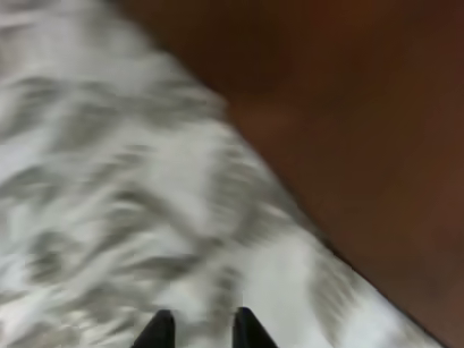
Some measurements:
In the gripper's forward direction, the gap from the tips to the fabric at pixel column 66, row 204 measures 236mm.
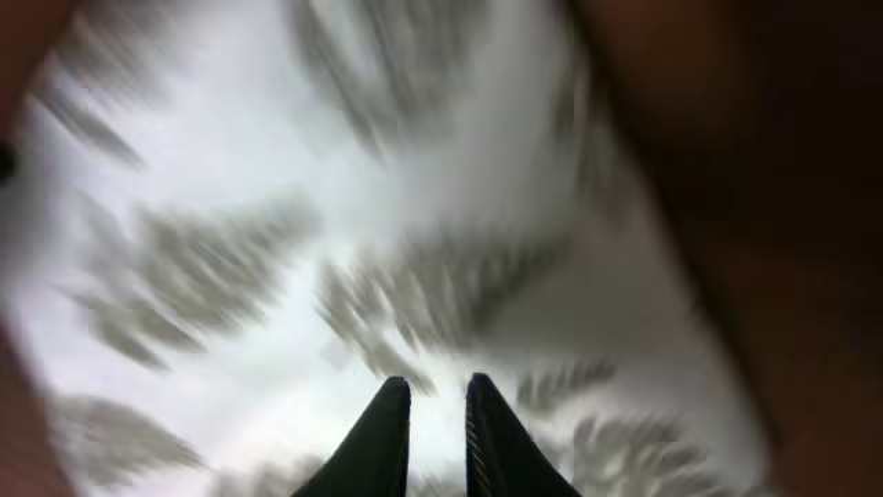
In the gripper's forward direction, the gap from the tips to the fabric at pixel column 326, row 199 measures 48mm.
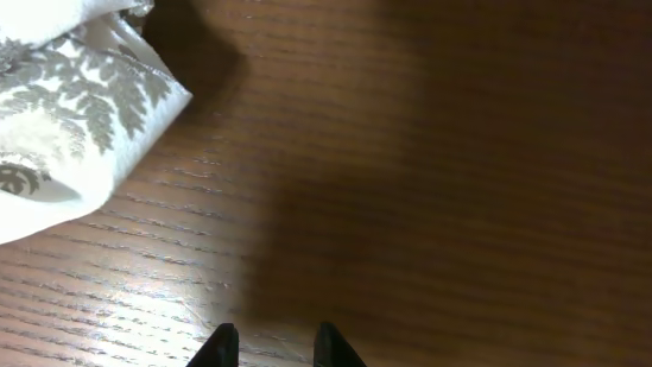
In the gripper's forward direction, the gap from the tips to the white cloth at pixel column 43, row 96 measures 18mm.
